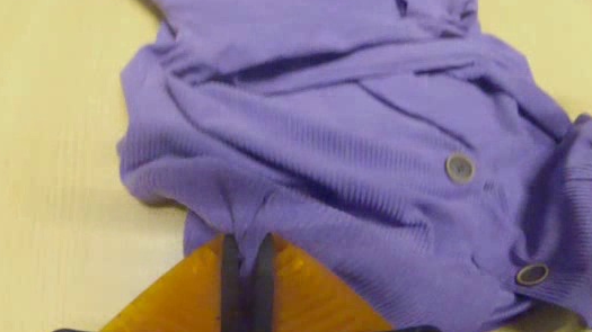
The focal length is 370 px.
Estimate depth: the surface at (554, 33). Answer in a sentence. The picture puts the surface at (554, 33) at a depth of 377 millimeters.
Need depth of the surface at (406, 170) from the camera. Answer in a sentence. The z-distance from the camera to the surface at (406, 170) is 215 millimeters.
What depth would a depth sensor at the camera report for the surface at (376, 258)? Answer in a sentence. From where the picture was taken, the surface at (376, 258) is about 173 millimeters away.
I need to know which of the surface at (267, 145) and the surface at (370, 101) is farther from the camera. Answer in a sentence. When the surface at (267, 145) and the surface at (370, 101) are compared by camera distance, the farther is the surface at (370, 101).
